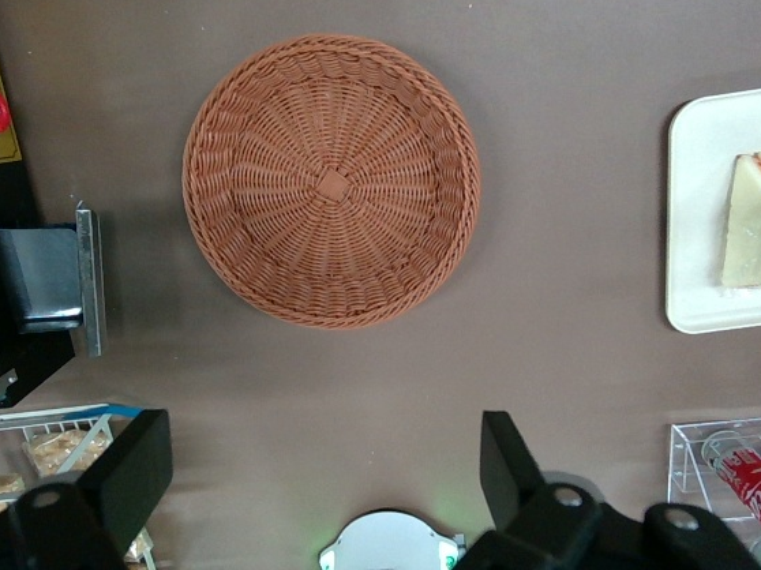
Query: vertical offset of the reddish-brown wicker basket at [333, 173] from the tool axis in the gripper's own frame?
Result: up by 6.5 cm
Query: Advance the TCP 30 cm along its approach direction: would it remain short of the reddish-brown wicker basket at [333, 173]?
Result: yes
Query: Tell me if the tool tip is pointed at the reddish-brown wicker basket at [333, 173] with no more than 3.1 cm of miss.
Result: no
